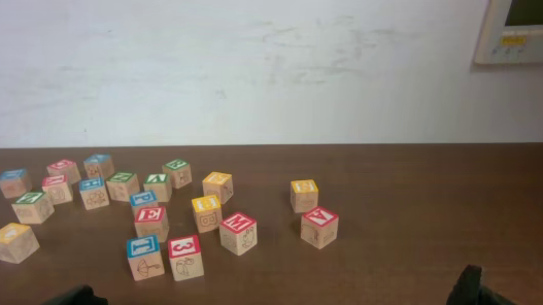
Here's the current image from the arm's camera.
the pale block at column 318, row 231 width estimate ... 4.4 cm
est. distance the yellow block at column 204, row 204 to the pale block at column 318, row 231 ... 13.8 cm
